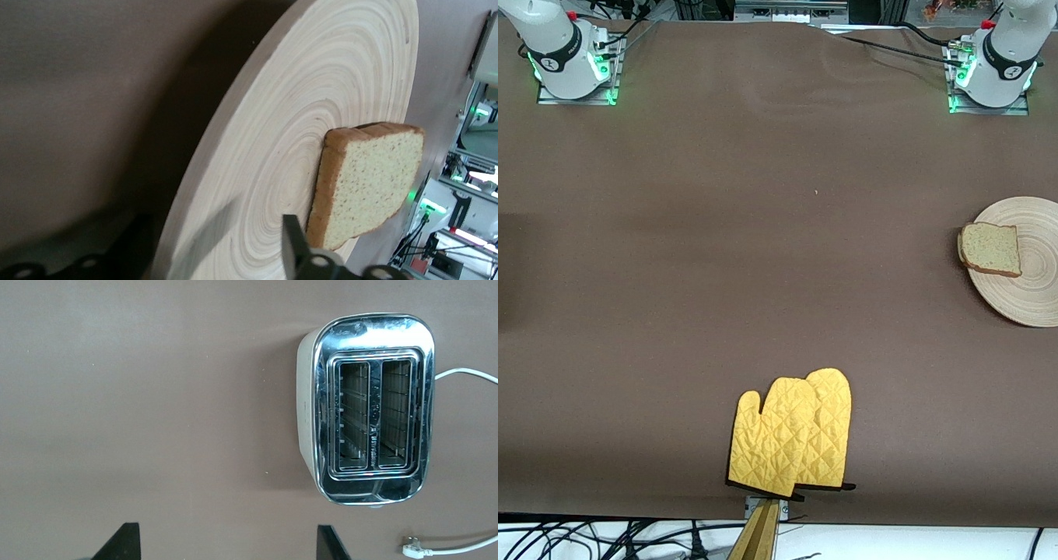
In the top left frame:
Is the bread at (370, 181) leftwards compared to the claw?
no
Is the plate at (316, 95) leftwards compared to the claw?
no
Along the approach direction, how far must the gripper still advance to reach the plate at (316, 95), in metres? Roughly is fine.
0.05 m along the approach axis.
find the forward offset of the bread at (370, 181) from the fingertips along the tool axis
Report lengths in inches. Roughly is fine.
Roughly 5 in ahead of the tips.
